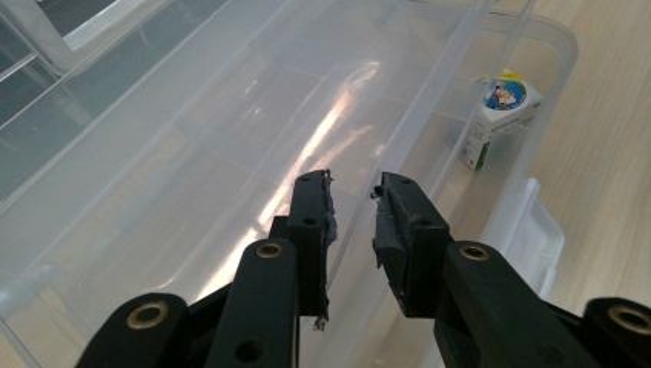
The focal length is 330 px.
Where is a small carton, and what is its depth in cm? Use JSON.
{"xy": [513, 101], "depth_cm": 24.3}
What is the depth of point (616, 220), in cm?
25.1
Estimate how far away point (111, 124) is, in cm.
40.9
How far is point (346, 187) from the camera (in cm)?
31.3
